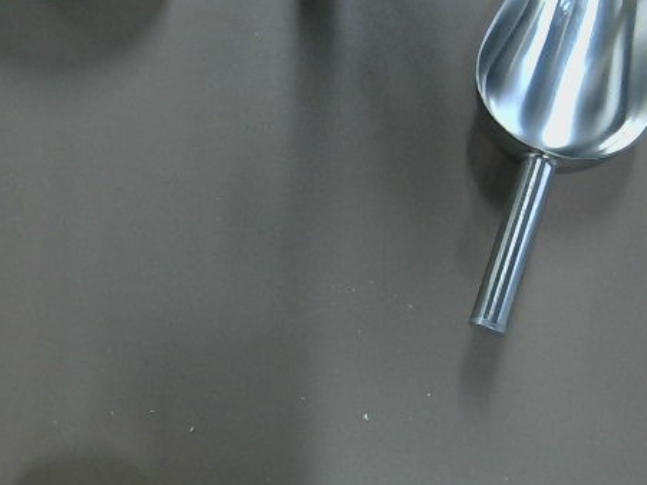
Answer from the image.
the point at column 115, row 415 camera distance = 372 millimeters
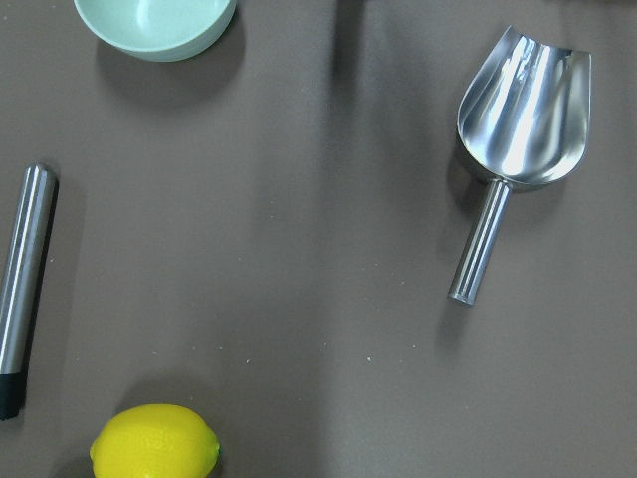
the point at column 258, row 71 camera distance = 402 millimeters
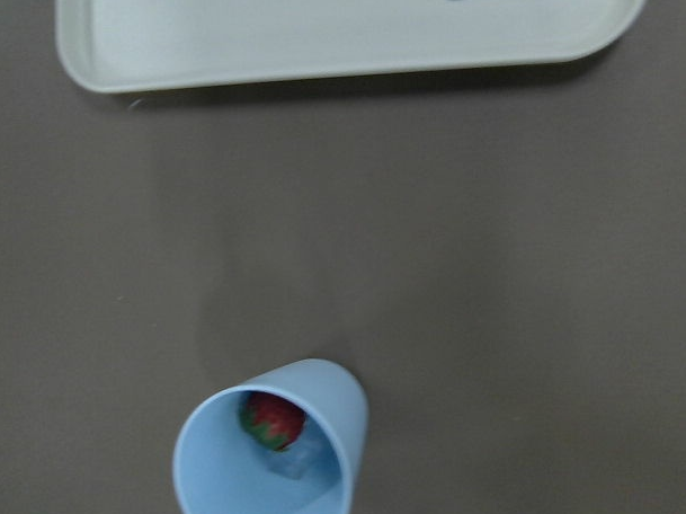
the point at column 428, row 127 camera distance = 264 millimeters
